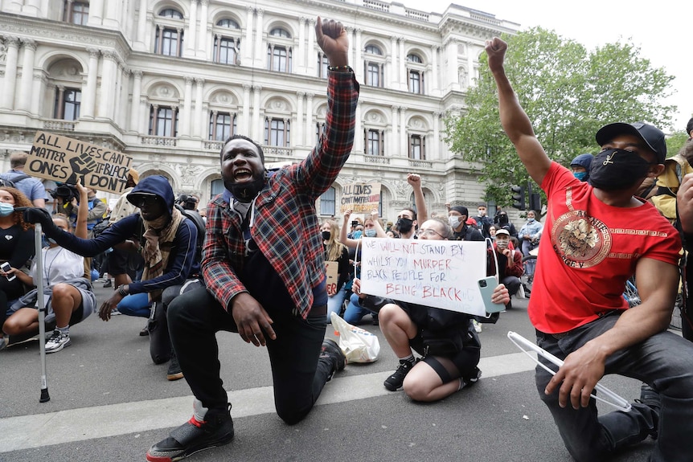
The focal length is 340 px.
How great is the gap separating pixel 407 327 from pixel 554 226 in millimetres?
1367

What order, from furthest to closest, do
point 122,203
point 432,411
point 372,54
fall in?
point 372,54 > point 122,203 > point 432,411

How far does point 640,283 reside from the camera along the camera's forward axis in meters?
1.52

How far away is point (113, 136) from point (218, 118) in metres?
5.99

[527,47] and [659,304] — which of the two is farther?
[527,47]

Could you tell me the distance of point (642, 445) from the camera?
6.40 feet

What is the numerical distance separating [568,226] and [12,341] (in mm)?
5254

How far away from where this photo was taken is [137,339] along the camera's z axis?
4250 millimetres

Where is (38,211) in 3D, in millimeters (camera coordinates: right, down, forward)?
(-2243, -140, 2508)

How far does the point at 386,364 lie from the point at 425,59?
2867 cm

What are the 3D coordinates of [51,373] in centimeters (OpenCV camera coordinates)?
(-261, 126, 304)

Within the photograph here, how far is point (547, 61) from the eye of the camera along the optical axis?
19.0 m

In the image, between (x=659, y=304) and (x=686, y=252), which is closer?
(x=659, y=304)

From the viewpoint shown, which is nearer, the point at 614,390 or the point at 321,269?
the point at 321,269

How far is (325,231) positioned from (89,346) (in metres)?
3.52

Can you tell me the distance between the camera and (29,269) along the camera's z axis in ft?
13.1

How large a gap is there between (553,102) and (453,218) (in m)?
17.2

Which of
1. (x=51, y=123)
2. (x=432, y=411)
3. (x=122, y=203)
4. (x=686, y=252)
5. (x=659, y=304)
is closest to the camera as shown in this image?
(x=659, y=304)

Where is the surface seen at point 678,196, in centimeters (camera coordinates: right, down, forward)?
(155, -16, 161)

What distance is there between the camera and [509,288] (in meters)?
5.62

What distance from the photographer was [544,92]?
60.8 ft

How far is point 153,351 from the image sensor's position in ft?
10.9

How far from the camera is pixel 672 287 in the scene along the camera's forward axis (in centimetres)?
147
